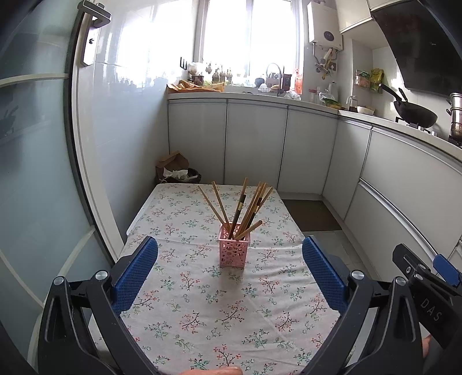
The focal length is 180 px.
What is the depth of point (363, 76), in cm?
95.8
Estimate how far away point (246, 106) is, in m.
1.044
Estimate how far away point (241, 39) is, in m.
1.318
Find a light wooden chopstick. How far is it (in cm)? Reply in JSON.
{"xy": [238, 237], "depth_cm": 43.3}
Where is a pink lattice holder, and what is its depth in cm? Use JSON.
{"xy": [233, 251], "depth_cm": 41.5}
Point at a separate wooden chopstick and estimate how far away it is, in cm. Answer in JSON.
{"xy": [227, 221], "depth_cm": 45.6}
